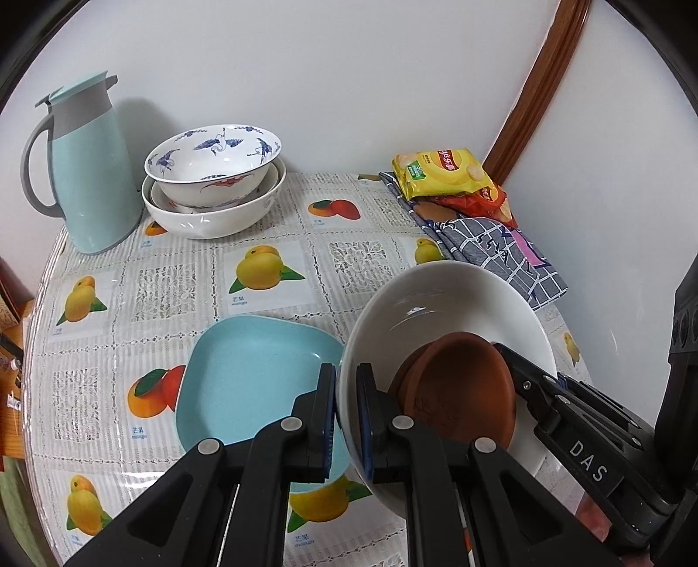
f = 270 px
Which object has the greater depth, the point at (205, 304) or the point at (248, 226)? point at (248, 226)
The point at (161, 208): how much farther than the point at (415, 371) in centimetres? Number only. 13.9
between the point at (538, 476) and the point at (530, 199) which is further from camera point at (530, 199)
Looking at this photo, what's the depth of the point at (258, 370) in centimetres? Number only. 22.5
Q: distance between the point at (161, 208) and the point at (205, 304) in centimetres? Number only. 12.8
